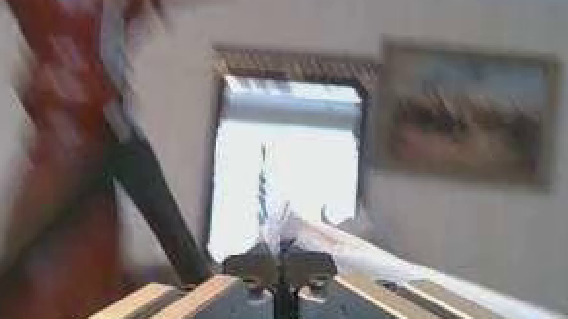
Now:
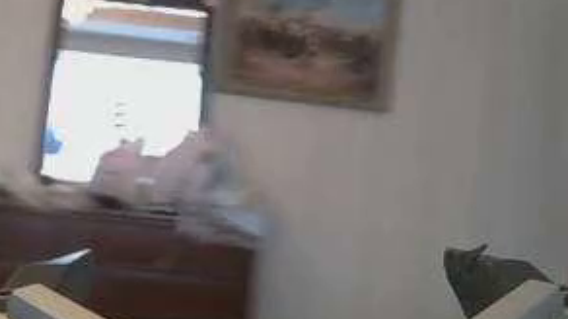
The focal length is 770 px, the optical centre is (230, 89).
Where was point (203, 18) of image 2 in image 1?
[359, 95]
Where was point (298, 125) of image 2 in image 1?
[456, 204]
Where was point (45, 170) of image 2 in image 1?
[207, 248]
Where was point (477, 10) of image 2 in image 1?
out of view
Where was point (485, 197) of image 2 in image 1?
out of view
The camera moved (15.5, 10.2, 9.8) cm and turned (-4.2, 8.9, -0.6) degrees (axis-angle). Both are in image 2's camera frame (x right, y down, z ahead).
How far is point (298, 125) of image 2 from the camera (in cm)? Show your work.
Same point in image 1: (456, 204)
Lens distortion: small
Corrected for the turn = (456, 204) rotated by (4.2, -8.9, 0.6) degrees = (329, 146)
Disparity in x = 329 - 298 = 31 px
Pixels from centre = 329 - 230 = 99 px
Depth = (focal length * move right - pixels from centre * move ahead) / disparity = (770 * 15.5 - 99 * 9.8) / 31 = (11935 - 970.2) / 31 = 10964.8 / 31 = 353.7 cm
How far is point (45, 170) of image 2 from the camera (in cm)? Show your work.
Same point in image 1: (207, 248)
Lens distortion: small
Corrected for the turn = (207, 248) rotated by (4.2, -8.9, 0.6) degrees = (85, 191)
Disparity in x = 85 - 45 = 40 px
Pixels from centre = 85 - 230 = -145 px
Depth = (focal length * move right - pixels from centre * move ahead) / disparity = (770 * 15.5 - (-145) * 9.8) / 40 = (11935 - (-1421)) / 40 = 13356 / 40 = 333.9 cm
